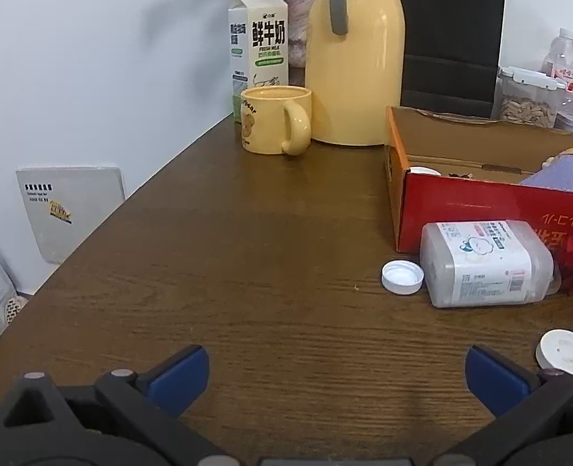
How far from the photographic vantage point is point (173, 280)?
299 millimetres

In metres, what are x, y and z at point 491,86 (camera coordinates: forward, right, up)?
(0.577, 0.333, 0.250)

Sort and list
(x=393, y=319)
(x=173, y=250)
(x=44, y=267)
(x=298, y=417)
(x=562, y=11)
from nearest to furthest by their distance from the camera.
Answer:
1. (x=298, y=417)
2. (x=393, y=319)
3. (x=173, y=250)
4. (x=562, y=11)
5. (x=44, y=267)

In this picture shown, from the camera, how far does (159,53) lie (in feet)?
2.604

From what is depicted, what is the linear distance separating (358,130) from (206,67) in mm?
428

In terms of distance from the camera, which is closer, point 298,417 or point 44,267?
point 298,417

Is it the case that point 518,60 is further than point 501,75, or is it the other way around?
point 518,60

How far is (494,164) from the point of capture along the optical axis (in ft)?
1.570

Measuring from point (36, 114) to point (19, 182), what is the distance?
250 millimetres

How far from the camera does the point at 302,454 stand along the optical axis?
17.3cm

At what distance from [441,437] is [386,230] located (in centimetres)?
20.8

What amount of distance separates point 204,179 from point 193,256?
16.1 cm

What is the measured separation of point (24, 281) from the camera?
1294mm

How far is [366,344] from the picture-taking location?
0.235 m

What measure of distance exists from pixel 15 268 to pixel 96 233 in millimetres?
1239

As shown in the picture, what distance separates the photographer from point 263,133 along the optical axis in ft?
1.677

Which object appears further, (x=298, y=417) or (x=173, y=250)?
(x=173, y=250)

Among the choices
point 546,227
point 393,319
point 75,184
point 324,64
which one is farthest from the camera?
point 75,184

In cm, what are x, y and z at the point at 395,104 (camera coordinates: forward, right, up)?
(54.4, 15.3, 18.6)

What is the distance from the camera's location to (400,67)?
0.524m

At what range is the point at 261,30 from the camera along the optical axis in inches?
22.20

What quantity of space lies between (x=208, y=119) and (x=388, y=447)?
2.604 ft

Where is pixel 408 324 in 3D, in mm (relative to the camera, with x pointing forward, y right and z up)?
(248, 78, -59)
